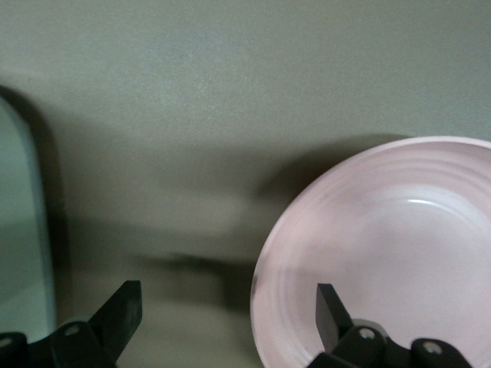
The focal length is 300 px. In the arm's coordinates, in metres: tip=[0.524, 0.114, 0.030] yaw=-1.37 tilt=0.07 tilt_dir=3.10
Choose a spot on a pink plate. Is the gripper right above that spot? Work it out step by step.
Pink plate: at (399, 253)
Where the gripper would land: (233, 272)
Offset right in the image ~ 0.107 m
Offset up in the image ~ 0.014 m
Image right, in the arm's axes = (cos(yaw), sin(yaw)) = (cos(-1.37), sin(-1.37)) = (0.199, -0.980)
Image up, in the arm's axes = (-sin(yaw), cos(yaw)) = (0.980, 0.199)
Move = offset right * image right + offset up * image up = 0.107 * (0.199, -0.980) + 0.014 * (0.980, 0.199) = (0.035, -0.102) m
Goal = tip + move = (0.524, 0.114) + (0.035, -0.102) = (0.559, 0.012) m
Length of the move = sqrt(0.035**2 + (-0.102)**2) = 0.108 m
Lined up (within 0.02 m)? 0.108 >= 0.02, so no
